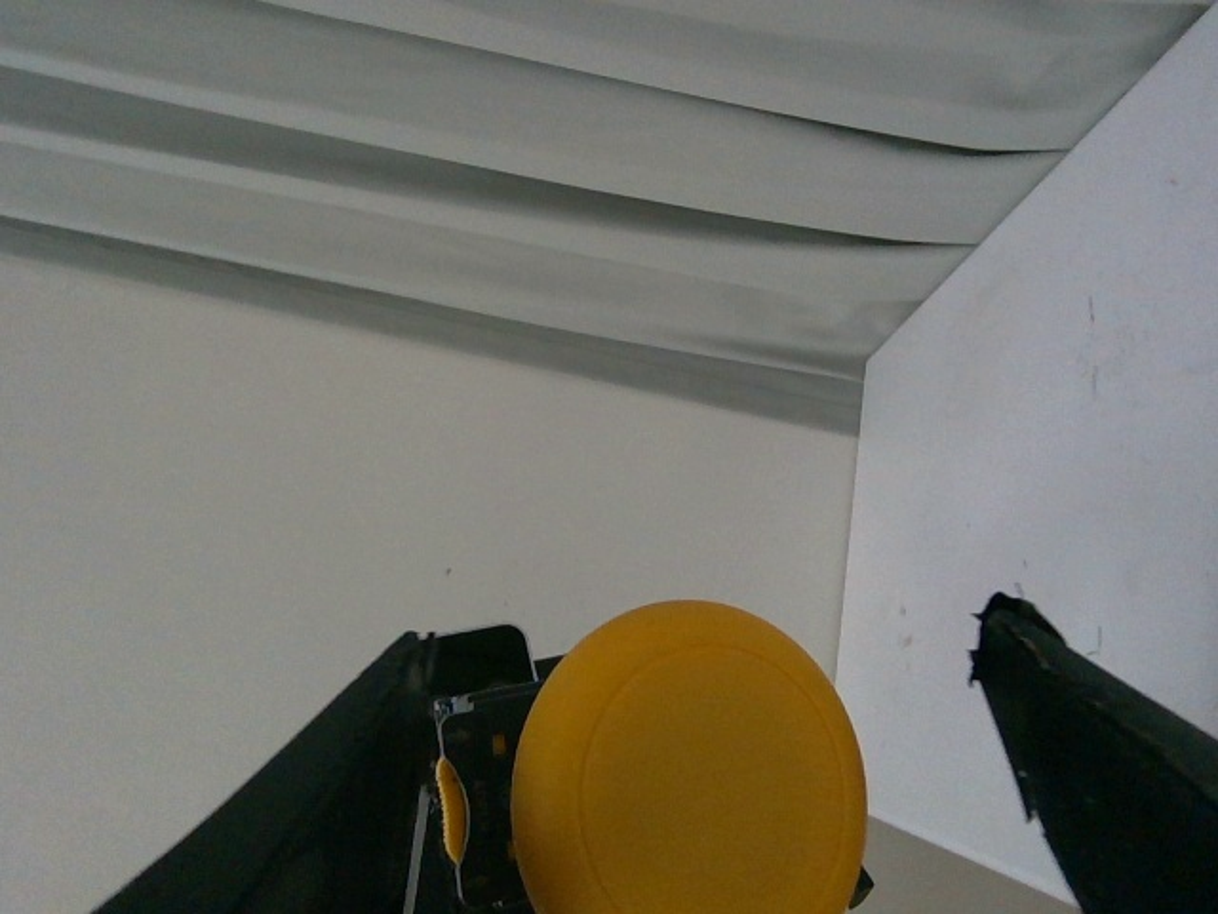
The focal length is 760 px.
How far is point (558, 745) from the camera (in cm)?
7.6
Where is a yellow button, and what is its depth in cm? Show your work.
Pixel: (687, 779)
Edge pixels: (516, 757), (859, 757)
Span in pixels = 859 - 516 = 343 px
Actual span ≈ 3.6 cm
Depth = focal length · actual span / span in pixels = 760 · 3.6 / 343 = 8.0 cm
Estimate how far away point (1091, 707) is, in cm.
7.8
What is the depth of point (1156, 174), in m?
0.442
